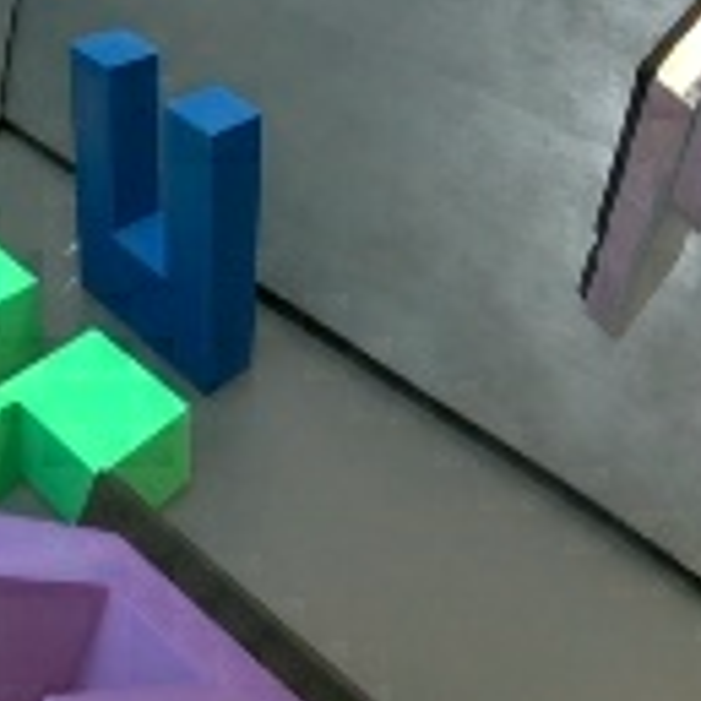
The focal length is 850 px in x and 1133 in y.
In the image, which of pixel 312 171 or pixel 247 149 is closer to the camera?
pixel 247 149

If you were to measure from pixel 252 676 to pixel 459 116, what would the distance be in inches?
9.92

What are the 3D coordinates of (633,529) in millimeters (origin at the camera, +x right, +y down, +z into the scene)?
(120, 57, 364)

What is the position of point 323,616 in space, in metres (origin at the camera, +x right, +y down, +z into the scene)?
(-0.010, 0.074, 0.325)

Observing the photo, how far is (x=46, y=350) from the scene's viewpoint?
0.412 meters

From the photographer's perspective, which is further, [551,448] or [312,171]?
[312,171]

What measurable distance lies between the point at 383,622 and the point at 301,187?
198 millimetres

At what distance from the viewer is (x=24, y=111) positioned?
1.789ft

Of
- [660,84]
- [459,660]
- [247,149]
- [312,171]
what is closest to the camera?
[660,84]

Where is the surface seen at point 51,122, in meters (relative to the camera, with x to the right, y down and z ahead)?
(-0.188, -0.108, 0.535)

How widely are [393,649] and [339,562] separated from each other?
0.038m

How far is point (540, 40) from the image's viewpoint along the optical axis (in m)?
0.424

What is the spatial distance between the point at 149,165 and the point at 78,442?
131 millimetres

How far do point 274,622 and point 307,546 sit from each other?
0.075 meters

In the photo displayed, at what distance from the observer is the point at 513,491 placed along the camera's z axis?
0.379 metres

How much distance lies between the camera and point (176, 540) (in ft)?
0.948

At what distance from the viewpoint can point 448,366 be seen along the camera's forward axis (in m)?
0.405

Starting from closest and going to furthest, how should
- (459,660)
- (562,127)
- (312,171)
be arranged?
(459,660)
(562,127)
(312,171)

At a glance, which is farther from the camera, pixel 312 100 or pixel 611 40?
pixel 312 100

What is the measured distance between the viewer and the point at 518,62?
425mm

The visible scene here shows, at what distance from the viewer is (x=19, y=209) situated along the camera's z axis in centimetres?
49.2

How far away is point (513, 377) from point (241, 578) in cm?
14.2

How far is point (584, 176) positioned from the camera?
1.314ft
